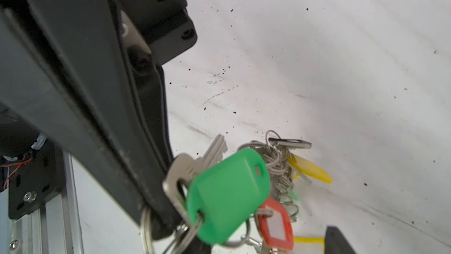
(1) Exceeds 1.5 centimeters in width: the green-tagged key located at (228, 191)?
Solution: yes
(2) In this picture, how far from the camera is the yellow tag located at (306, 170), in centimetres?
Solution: 25.2 centimeters
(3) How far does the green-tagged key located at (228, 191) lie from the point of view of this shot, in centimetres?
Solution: 8.8 centimeters
